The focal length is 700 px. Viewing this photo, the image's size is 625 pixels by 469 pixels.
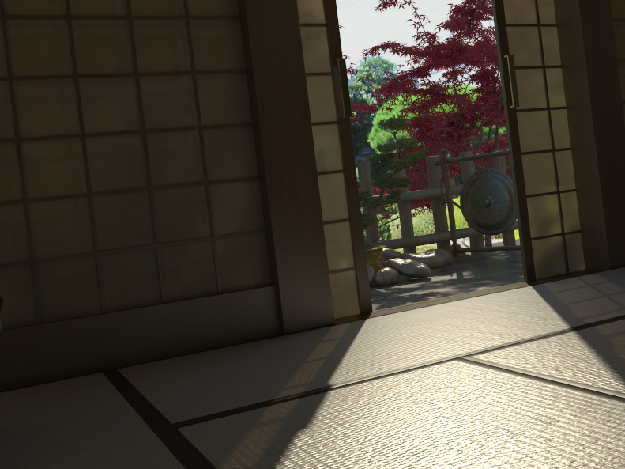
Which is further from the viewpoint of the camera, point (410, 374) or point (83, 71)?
point (83, 71)

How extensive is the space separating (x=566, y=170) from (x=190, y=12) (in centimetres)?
242

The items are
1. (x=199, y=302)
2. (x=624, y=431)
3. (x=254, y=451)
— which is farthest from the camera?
(x=199, y=302)

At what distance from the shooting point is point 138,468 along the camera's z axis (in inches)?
65.6

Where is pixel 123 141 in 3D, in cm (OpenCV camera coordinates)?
(-81, -40, 300)

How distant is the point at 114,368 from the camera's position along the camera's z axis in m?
2.87

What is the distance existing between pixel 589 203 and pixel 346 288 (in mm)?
1627

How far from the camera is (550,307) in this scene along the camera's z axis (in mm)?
3085

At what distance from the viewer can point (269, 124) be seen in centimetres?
319

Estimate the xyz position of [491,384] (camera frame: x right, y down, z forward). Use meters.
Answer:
(0.51, 0.43, 2.01)

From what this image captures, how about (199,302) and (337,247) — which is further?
(337,247)

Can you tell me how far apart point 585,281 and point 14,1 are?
9.97 ft

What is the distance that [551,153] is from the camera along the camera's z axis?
13.6ft

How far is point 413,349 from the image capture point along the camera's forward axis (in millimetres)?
2581

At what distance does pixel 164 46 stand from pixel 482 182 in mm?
3778

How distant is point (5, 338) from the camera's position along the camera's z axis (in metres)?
2.76

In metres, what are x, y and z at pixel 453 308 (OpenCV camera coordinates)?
(0.67, 0.35, 3.34)

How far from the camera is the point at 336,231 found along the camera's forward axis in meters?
3.55

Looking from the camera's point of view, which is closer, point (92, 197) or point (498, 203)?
point (92, 197)

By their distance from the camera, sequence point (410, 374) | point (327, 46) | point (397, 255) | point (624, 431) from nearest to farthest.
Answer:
point (624, 431), point (410, 374), point (327, 46), point (397, 255)

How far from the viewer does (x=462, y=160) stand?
6.29 m

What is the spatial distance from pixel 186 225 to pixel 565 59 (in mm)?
2515

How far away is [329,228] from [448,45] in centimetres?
497
